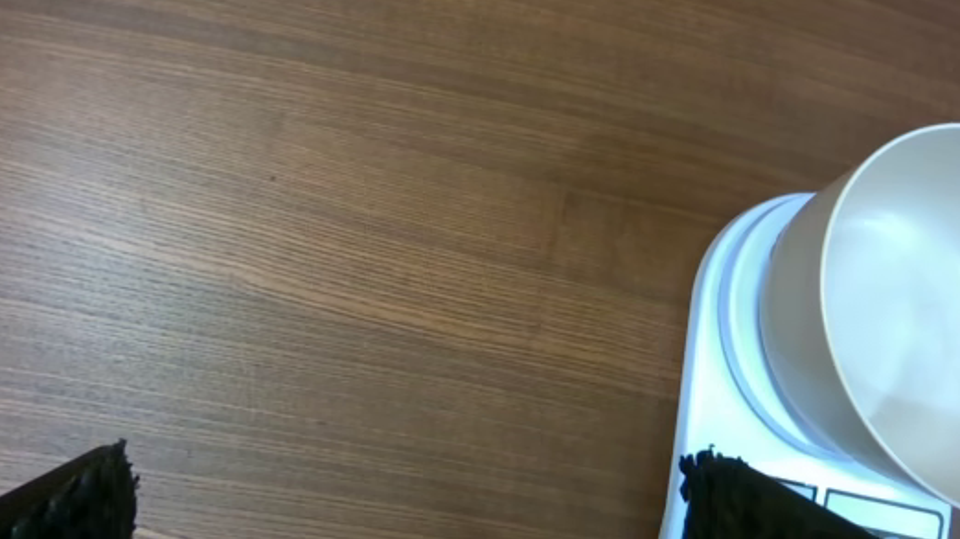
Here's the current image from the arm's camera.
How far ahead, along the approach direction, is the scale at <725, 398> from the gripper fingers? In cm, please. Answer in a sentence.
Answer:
The approach-axis offset between the TCP and the scale at <725, 398> is 18 centimetres.
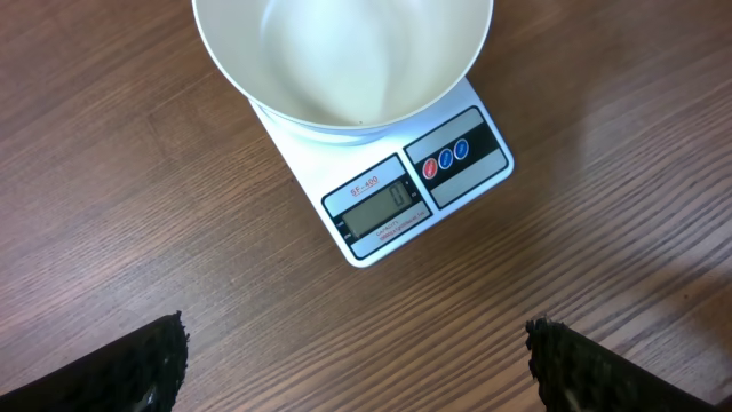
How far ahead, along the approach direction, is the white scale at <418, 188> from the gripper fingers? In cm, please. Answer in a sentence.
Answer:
The approach-axis offset between the TCP and the white scale at <418, 188> is 19 centimetres.
